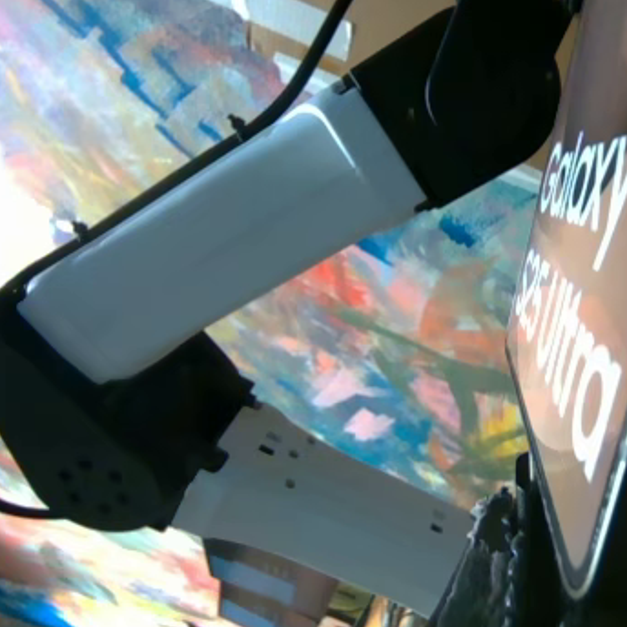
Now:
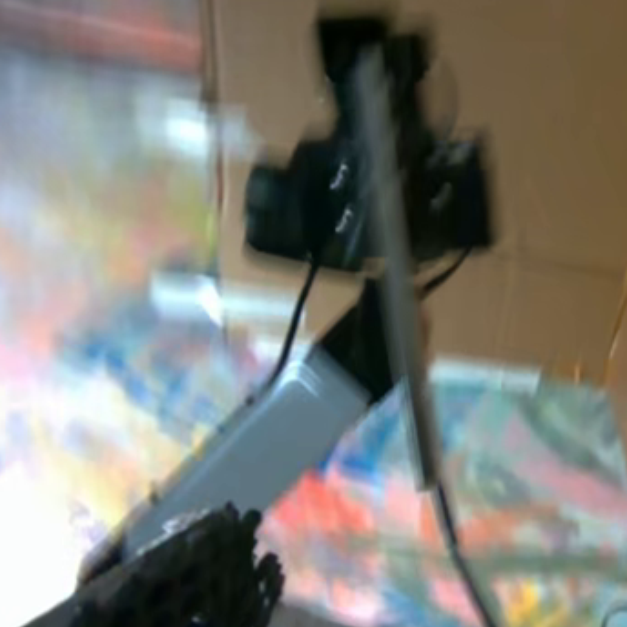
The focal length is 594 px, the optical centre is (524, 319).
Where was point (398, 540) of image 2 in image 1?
[395, 323]
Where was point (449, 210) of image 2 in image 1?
out of view
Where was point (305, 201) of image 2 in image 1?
out of view
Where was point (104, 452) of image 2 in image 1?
[94, 142]
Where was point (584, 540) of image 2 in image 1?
hidden
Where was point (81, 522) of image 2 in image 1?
[66, 211]
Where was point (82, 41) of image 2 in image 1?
out of view
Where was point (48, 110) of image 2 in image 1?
out of view
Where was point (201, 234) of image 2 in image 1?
out of view
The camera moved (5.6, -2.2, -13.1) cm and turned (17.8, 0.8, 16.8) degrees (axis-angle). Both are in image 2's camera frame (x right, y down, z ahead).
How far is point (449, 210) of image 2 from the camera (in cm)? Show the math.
In image 1: out of view, so can't triangulate
Estimated depth ≈ 31.1 cm
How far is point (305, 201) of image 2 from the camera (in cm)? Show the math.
In image 1: out of view, so can't triangulate
Estimated depth ≈ 30.1 cm
